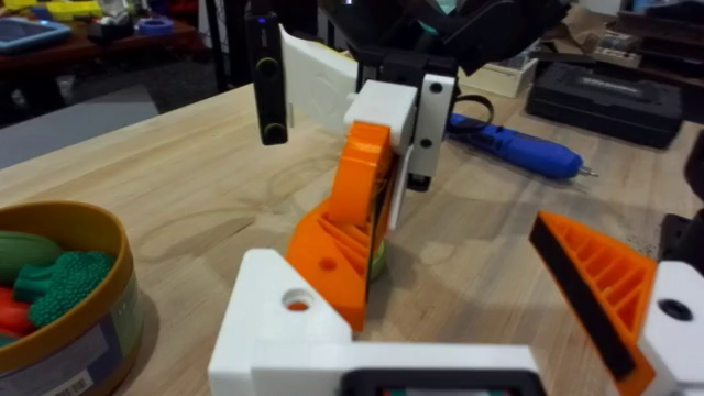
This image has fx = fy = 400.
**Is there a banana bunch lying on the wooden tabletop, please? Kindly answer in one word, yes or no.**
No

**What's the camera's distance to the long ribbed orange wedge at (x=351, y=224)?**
Approximately 126 millimeters.

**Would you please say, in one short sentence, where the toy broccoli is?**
The toy broccoli is in the round yellow-brown container.

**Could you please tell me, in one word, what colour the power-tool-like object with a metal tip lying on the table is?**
Blue

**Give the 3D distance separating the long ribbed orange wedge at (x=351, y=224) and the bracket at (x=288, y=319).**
Approximately 52 millimeters.

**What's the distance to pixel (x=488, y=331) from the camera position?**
Approximately 339 millimeters.

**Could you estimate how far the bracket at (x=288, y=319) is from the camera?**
Approximately 78 millimeters.

